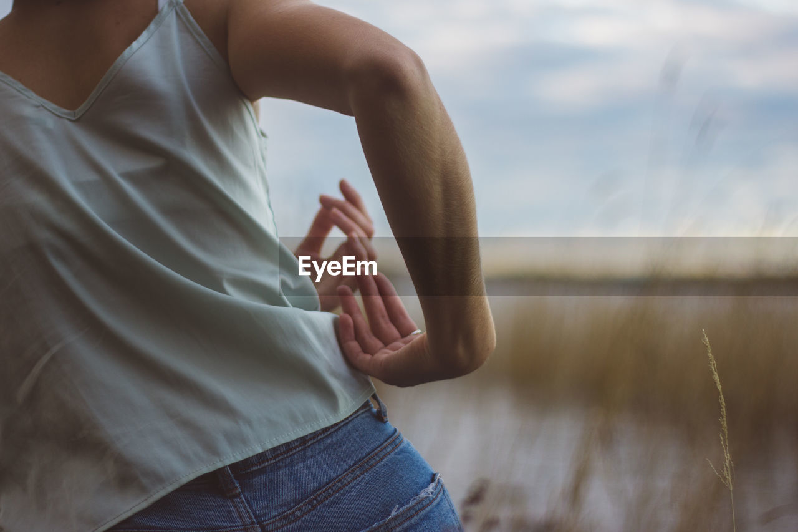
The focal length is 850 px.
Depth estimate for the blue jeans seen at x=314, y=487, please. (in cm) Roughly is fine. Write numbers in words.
Seventy-nine centimetres

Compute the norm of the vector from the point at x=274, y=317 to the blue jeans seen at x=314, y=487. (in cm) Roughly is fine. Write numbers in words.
Sixteen centimetres

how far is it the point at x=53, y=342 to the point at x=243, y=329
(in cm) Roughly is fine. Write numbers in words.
Seventeen centimetres

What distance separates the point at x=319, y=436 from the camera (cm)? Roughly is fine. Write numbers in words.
Eighty-three centimetres

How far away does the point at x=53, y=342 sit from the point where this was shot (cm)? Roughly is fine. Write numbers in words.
Seventy-eight centimetres

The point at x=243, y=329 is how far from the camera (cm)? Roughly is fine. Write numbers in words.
Eighty-two centimetres

